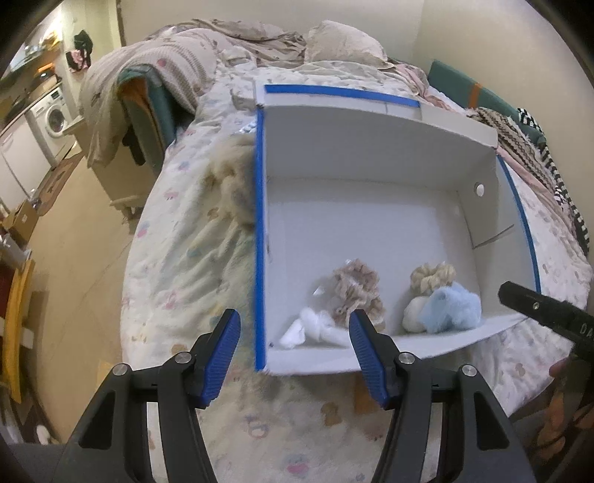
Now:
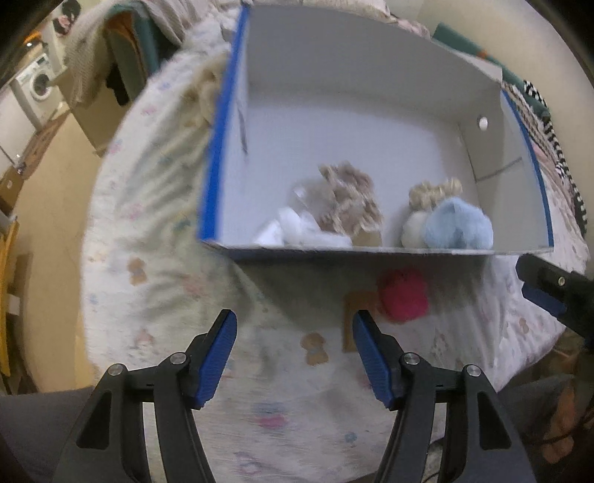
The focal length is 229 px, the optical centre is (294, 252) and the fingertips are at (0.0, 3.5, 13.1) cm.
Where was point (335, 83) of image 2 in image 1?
[344, 173]
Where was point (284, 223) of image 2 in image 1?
[305, 321]
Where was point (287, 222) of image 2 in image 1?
[308, 320]
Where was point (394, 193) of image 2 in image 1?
[397, 279]
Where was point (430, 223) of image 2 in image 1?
[425, 310]
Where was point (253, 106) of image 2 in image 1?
[272, 203]
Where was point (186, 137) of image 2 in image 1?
[211, 229]
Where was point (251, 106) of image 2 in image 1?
[271, 204]
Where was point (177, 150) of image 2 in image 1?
[204, 243]
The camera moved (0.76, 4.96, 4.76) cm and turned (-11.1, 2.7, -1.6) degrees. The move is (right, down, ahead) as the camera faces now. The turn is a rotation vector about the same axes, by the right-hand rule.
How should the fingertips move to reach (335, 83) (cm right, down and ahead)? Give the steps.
In image 1: (344, 173)
Lens distortion: too large to triangulate
Estimated depth ≈ 22.4 cm
Right of the camera ≈ 5.0 cm
Down from the camera ≈ -21.1 cm
From the fingertips = (right, down, depth) − fingertips = (5.0, -21.1, 22.4) − (0.0, 3.5, 13.1) = (5.0, -24.6, 9.3) cm
Between the fingers? no
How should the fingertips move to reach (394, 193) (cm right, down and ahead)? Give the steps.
In image 1: (397, 279)
Lens distortion: too large to triangulate
Estimated depth ≈ 22.7 cm
Right of the camera ≈ 10.9 cm
Down from the camera ≈ -6.5 cm
From the fingertips = (right, down, depth) − fingertips = (10.9, -6.5, 22.7) − (0.0, 3.5, 13.1) = (10.9, -10.0, 9.6) cm
Between the fingers? no
